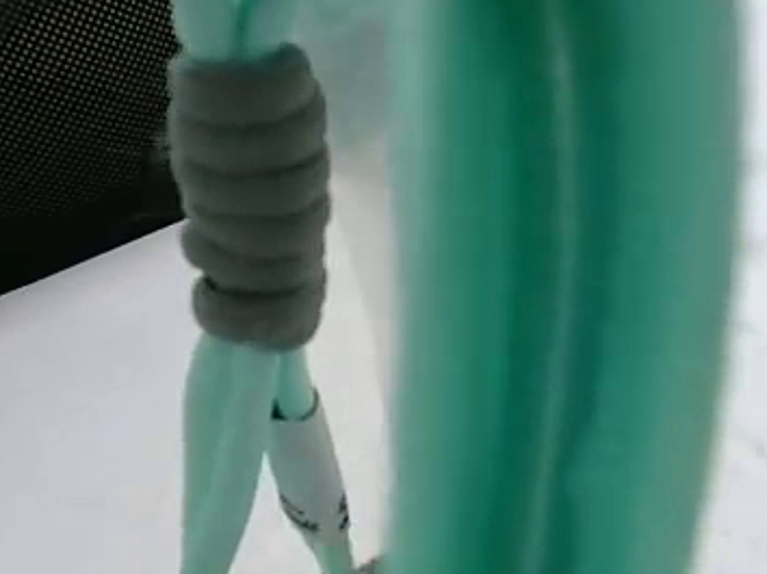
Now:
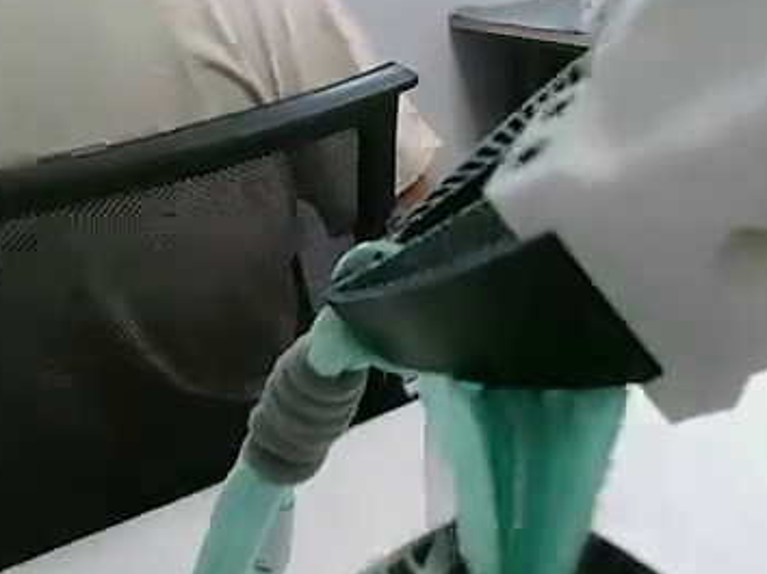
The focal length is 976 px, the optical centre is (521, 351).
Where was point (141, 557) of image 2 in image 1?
[27, 326]
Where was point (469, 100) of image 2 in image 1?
out of view
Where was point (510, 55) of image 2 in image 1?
out of view
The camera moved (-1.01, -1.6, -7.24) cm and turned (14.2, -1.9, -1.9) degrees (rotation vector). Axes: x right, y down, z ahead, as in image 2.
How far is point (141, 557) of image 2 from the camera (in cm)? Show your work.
In image 1: (27, 326)
Lens distortion: small
With the camera's turn undone = (27, 326) rotated by (-14.2, 1.9, 1.9) degrees = (54, 554)
Shift in x = 54 − 141 = -87 px
Pixels from centre = 54 − 521 = -467 px
Depth = (focal length × move right − pixels from centre × move ahead) ÷ shift = (976 × (-1.01) − (-467) × (-7.24)) ÷ (-87) = (-985.76 − 3381.08) ÷ (-87) = -4366.84 ÷ (-87) = 50.2 cm
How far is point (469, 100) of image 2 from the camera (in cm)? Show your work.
In image 1: out of view, so can't triangulate
Depth by eye ≈ 275.6 cm
